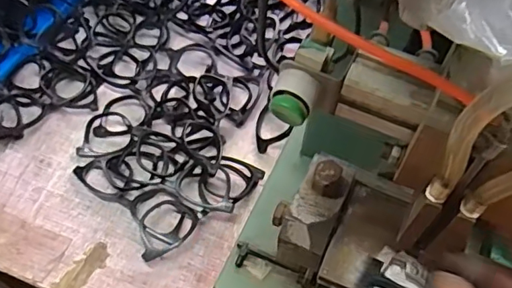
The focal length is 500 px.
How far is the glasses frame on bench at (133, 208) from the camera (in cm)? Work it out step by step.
Endpoints: (93, 161), (167, 252)
Physical span ~ 12.1 cm
Apparent span = sqrt((167 - 93)**2 + (252 - 161)**2) = 117 px
Distance = focal length * physical span / apparent span = 500 * 12.1 / 117 = 51.7 cm
